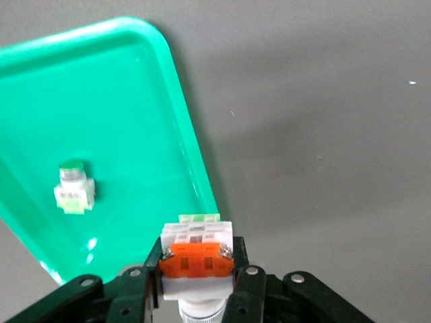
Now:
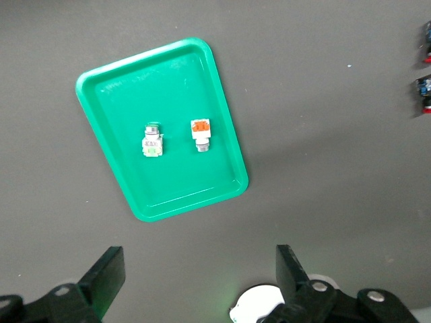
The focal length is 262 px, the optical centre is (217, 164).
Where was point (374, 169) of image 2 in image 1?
[412, 226]
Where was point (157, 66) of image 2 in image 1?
[73, 64]
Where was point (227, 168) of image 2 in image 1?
hidden
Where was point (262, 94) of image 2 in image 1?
[261, 119]
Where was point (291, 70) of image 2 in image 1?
[314, 83]
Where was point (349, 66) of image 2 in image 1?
[412, 80]
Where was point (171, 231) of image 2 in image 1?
hidden
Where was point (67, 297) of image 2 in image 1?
on the gripper
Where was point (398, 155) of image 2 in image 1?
out of view
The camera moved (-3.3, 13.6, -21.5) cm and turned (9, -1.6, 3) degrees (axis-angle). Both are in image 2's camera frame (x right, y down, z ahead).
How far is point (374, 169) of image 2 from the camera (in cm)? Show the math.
Match in image 1: (412, 226)
Lens distortion: small
With the camera's turn undone = (412, 226) rotated by (-9, 1.6, -3) degrees = (438, 262)
Shift in y = 262 - 169 = 93 px
Pixels from centre = 262 - 164 = 98 px
Depth = (focal length · move down - pixels from centre · move ahead) / shift = (262 · 13.6 - 98 · (-21.5)) / 93 = (3563.2 - (-2107)) / 93 = 5670.2 / 93 = 61.0 cm
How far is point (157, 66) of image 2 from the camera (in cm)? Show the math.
Match in image 1: (73, 64)
Lens distortion: small
With the camera's turn undone = (73, 64) rotated by (-9, 1.6, -3) degrees = (85, 117)
Shift in x = 85 - 157 = -72 px
Pixels from centre = 85 - 217 = -132 px
Depth = (focal length · move right - pixels from centre · move ahead) / shift = (262 · (-3.3) - (-132) · (-21.5)) / (-72) = (-864.6 - 2838) / (-72) = -3702.6 / (-72) = 51.4 cm
